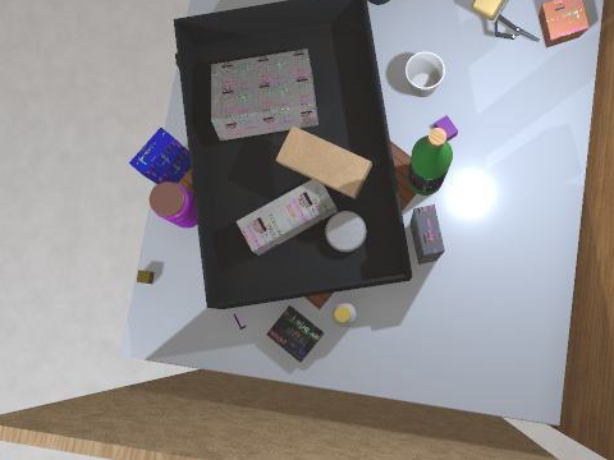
The cup near <425, 73> lies at roughly 1.38 m from the camera.
The distance between the lens and the bottle near <343, 314> is 1.23 m.
The camera sees the spot at <157, 33> at a depth of 2.37 m.
